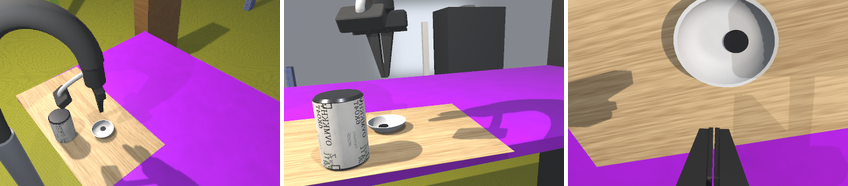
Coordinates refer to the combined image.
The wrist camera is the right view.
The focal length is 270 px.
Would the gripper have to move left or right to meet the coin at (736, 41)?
Right, judging by the image.
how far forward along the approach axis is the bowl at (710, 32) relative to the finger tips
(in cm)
Approximately 10.7 cm.
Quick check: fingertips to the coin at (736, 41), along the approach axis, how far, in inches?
4.1 in from the fingertips.
